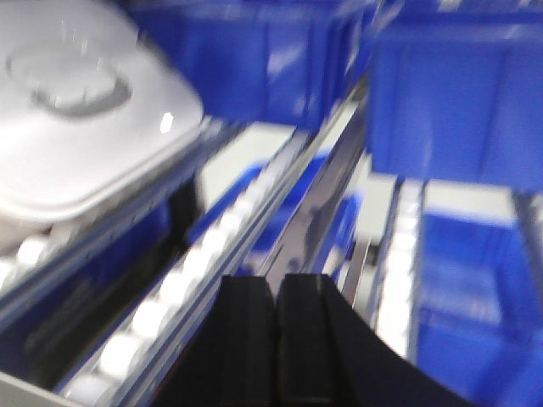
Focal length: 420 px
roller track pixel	(196, 279)
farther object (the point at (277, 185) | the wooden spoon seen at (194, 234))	not found
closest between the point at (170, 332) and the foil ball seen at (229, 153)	not in view
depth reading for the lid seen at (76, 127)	41.4 cm
